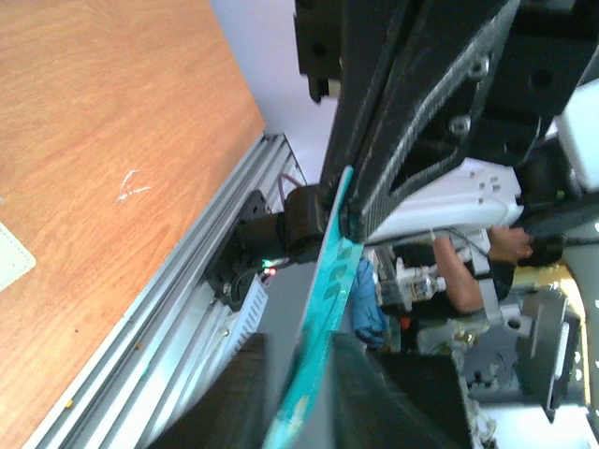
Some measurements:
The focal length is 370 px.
Quick one: the spot at pixel column 420, row 233 nearer the lens than the spot at pixel column 560, row 301?
=> Yes
Determine the additional camera distance of the spot at pixel column 200, row 174 over the spot at pixel column 445, row 153. [cm] Roughly is fine. Digits only.
=> 33
farther from camera: the spot at pixel column 177, row 178 than the spot at pixel column 472, row 390?
=> No
Guess how far the spot at pixel column 546, row 189 is from the lens. [cm] Roughly is fine. Digits only.
=> 38
